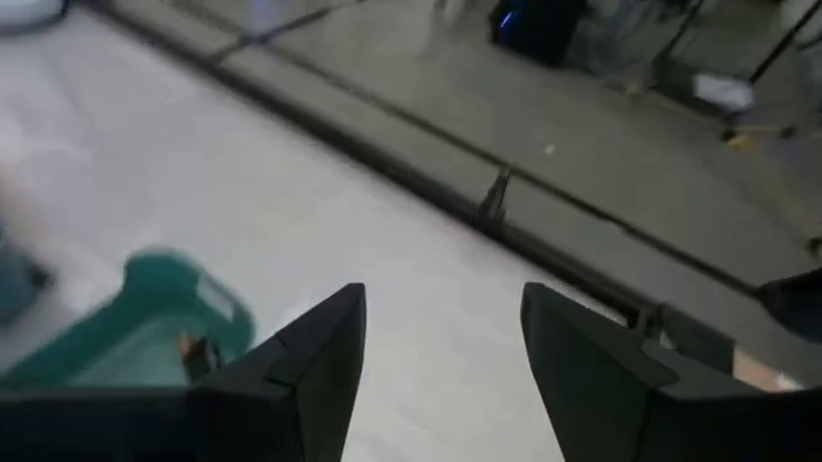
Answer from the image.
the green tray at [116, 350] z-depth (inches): 10.8
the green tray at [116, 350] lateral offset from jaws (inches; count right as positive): -8.0
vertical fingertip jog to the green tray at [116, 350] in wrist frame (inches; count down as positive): 4.5
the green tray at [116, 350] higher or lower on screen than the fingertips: lower
